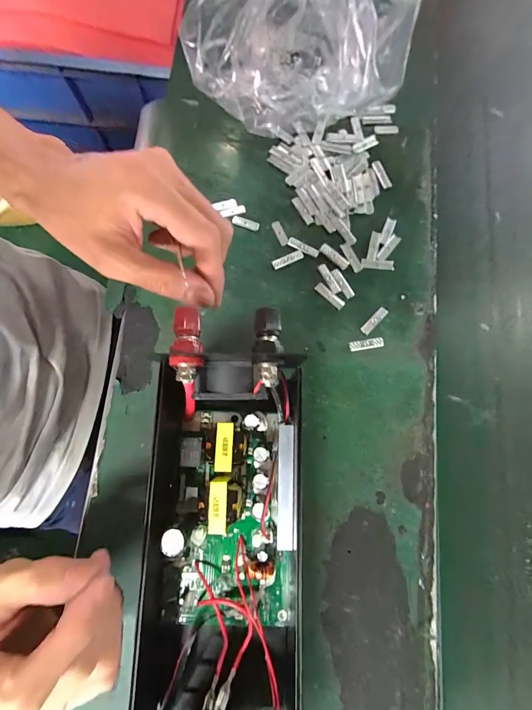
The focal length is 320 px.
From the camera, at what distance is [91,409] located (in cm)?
41.0

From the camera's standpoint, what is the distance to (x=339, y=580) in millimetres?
244

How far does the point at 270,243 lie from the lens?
303 mm

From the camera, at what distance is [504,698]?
77.0cm

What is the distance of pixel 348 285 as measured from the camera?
0.29 metres

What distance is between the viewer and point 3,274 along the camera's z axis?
0.34 m

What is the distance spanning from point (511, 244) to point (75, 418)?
1177 millimetres

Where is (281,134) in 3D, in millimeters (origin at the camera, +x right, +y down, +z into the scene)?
(16, -219, 320)

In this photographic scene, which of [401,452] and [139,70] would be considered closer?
[401,452]

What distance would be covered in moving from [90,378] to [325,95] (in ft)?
1.33

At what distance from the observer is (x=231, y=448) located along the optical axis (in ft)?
0.75

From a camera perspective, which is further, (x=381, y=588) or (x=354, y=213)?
(x=354, y=213)

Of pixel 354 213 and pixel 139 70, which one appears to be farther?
pixel 139 70

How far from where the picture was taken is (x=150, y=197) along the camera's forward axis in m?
0.17

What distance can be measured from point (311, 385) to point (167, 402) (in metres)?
0.12

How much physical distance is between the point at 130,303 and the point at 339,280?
19.1cm

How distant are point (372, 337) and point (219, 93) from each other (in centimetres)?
27.2

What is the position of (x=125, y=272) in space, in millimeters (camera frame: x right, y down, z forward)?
(-83, -49, 189)

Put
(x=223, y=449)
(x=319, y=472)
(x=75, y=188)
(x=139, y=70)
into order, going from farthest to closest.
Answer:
(x=139, y=70), (x=319, y=472), (x=223, y=449), (x=75, y=188)

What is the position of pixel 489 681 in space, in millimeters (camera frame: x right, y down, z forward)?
(574, 838, 801)

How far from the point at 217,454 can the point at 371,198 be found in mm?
276

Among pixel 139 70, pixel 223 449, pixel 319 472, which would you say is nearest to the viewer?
pixel 223 449

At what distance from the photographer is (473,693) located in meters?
0.80
